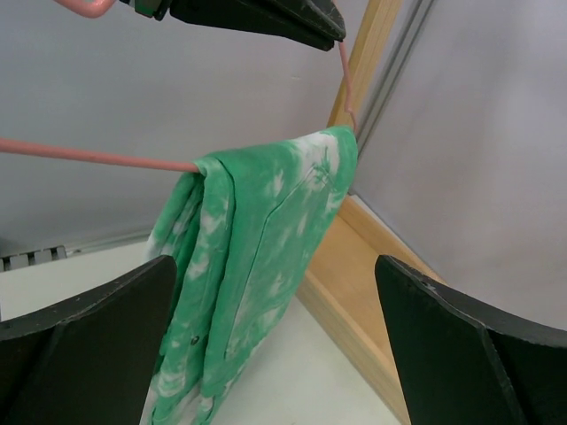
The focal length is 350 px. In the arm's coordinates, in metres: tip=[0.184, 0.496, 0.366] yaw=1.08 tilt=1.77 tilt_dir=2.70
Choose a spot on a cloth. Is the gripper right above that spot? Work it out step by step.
Cloth: at (243, 225)
Going straight down, the gripper lands: below the image
Error right in the image ≈ -0.011 m
Error up in the image ≈ 0.065 m
Image right, in the arm's axes = (cos(yaw), sin(yaw)) = (cos(1.08), sin(1.08)) = (0.471, 0.882)
Image up, in the arm's axes = (-sin(yaw), cos(yaw)) = (-0.882, 0.471)
Move = error right × image right + error up × image up = -0.011 × (0.471, 0.882) + 0.065 × (-0.882, 0.471) = (-0.063, 0.021) m
New position = tip + move = (0.184, 0.496) + (-0.063, 0.021) = (0.121, 0.517) m
Distance to move = √((-0.063)² + 0.021²) = 0.066 m
Lined up (within 0.02 m)? 0.066 ≥ 0.02, so no
